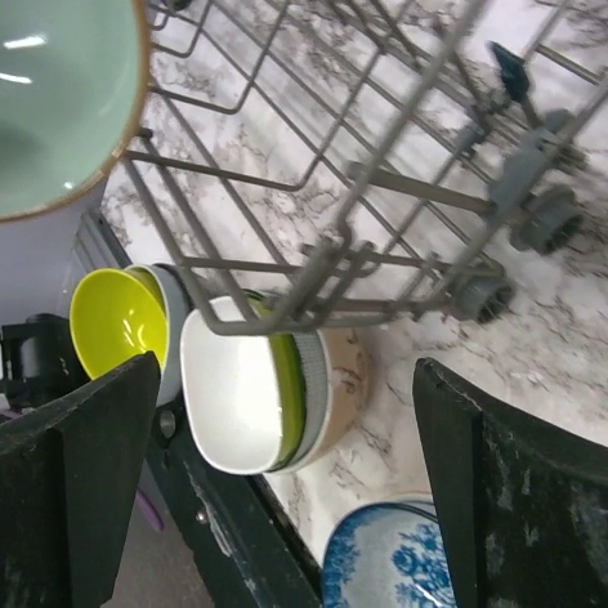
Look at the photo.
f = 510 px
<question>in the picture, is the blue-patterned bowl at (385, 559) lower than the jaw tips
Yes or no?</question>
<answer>Yes.</answer>
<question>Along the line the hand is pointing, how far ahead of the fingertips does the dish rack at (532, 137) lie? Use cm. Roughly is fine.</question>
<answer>Approximately 8 centimeters.</answer>
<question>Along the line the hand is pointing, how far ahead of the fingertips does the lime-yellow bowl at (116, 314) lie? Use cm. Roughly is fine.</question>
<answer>Approximately 20 centimeters.</answer>
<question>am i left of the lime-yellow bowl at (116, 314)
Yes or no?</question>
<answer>No.</answer>
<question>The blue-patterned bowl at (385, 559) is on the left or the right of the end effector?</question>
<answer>From what I can see, right.</answer>
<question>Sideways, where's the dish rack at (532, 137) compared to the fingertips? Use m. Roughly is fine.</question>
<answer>Probably 0.09 meters right.</answer>
